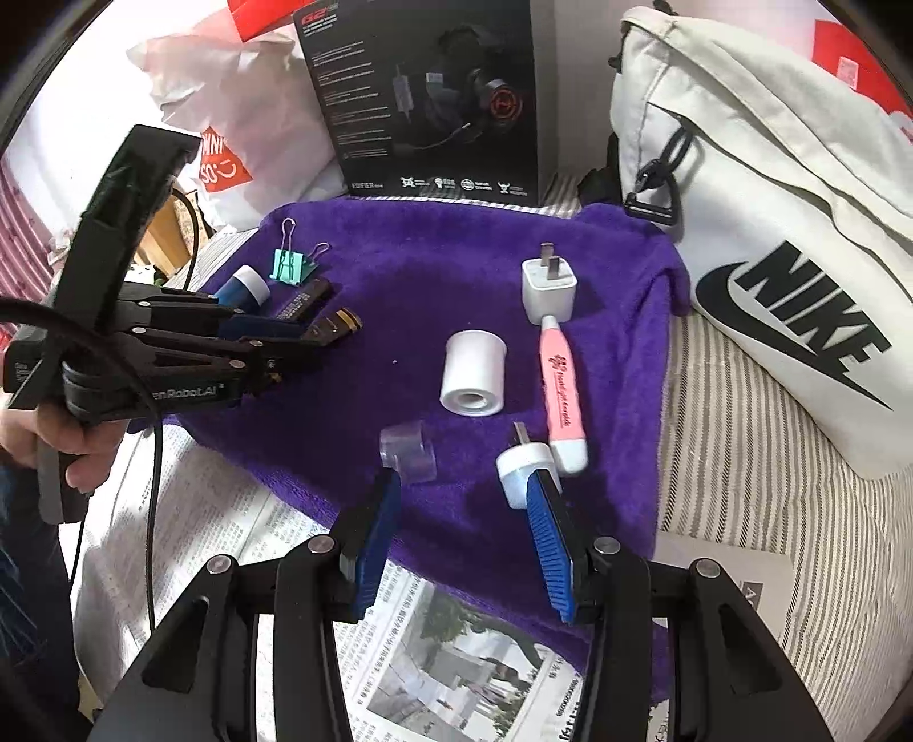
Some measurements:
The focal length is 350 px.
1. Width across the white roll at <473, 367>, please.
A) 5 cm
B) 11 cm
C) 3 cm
C
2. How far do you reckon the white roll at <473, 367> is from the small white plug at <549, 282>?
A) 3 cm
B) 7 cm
B
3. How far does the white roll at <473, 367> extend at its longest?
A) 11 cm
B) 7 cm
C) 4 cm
C
